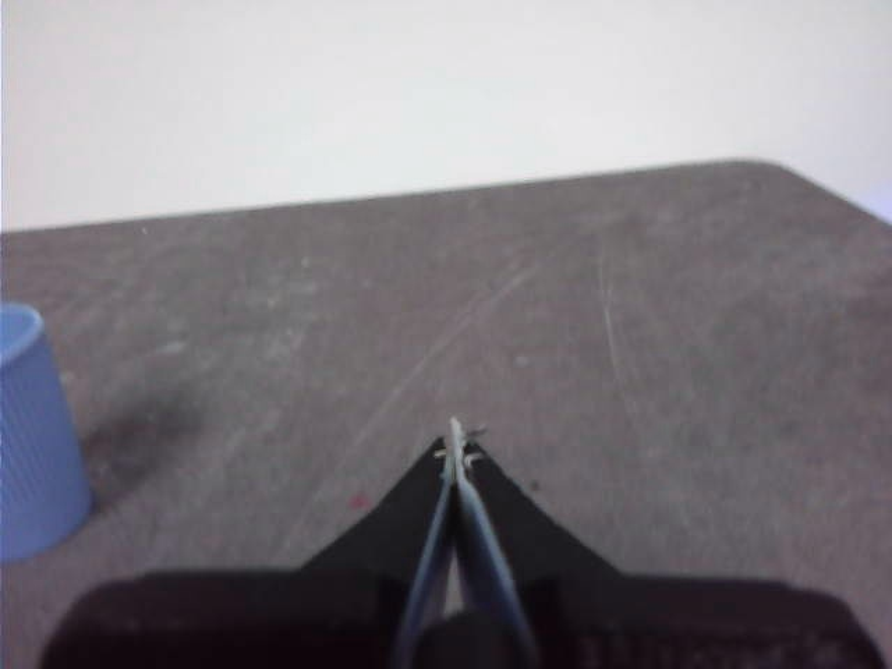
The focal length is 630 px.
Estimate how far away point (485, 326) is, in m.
0.466
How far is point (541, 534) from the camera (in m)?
0.090
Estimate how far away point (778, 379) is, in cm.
38.2
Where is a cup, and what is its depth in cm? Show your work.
Location: (35, 432)
Edge pixels: (45, 336), (45, 548)
Span in pixels = 548 - 336 = 212 px
Actual span ≈ 10.3 cm
Depth = focal length * actual span / span in pixels = 630 * 10.3 / 212 = 30.6 cm
